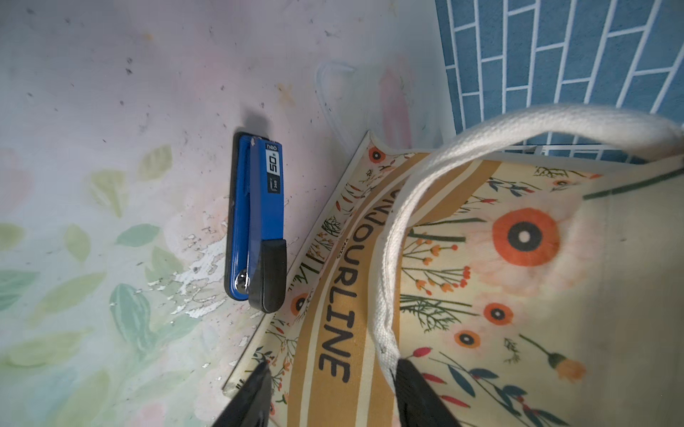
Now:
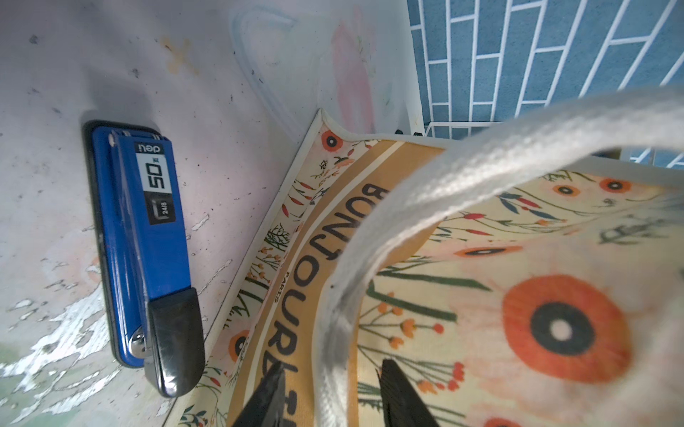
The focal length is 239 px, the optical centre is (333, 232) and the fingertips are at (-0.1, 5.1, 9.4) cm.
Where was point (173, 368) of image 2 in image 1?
[269, 289]
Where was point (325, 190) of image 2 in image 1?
[372, 187]
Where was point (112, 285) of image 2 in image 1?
[233, 236]
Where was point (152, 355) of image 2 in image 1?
[257, 280]
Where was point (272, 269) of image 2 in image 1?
[326, 249]
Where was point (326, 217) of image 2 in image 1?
[375, 203]
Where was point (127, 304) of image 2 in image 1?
[239, 250]
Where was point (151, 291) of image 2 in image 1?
[263, 235]
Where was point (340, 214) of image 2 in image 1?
[386, 200]
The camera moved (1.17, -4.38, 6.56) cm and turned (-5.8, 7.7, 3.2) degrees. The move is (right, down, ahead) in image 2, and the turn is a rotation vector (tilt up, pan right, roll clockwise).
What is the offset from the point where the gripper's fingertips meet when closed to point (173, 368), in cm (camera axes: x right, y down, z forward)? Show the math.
Match in image 1: (269, 289)
Lens distortion: small
Without the rotation = (269, 289) rotated by (5.8, -7.7, -3.2) degrees = (238, 270)
Parallax in y = 270 − 368 = -98 px
Pixels from centre = 270 − 232 = 38 px
Depth = (focal length × move down − pixels from centre × move ahead) ÷ parallax = (239 × (-4.38) − 38 × 6.56) ÷ (-98) = (-1046.82 − 249.28) ÷ (-98) = -1296.1 ÷ (-98) = 13.2 cm
Right of the camera ≈ -8.8 cm
Down from the camera ≈ 6.9 cm
Offset = (right, down, depth) − fingertips = (-8.8, 6.9, 13.2) − (-0.1, 5.1, 9.4) = (-8.7, 1.8, 3.8) cm
Between the fingers? no
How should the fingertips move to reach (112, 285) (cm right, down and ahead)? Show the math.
Match in image 1: (233, 236)
Lens distortion: small
Without the rotation = (233, 236) rotated by (5.8, -7.7, -3.2) degrees = (192, 218)
Parallax in x = 192 − 112 = 80 px
Pixels from centre = 192 − 333 = -141 px
Depth = (focal length × move right − pixels from centre × move ahead) ÷ parallax = (239 × 1.17 − (-141) × 6.56) ÷ 80 = (279.63 − (-924.96)) ÷ 80 = 1204.59 ÷ 80 = 15.1 cm
Right of the camera ≈ -13.9 cm
Down from the camera ≈ 3.1 cm
Offset = (right, down, depth) − fingertips = (-13.9, 3.1, 15.1) − (-0.1, 5.1, 9.4) = (-13.8, -2.0, 5.7) cm
Between the fingers? no
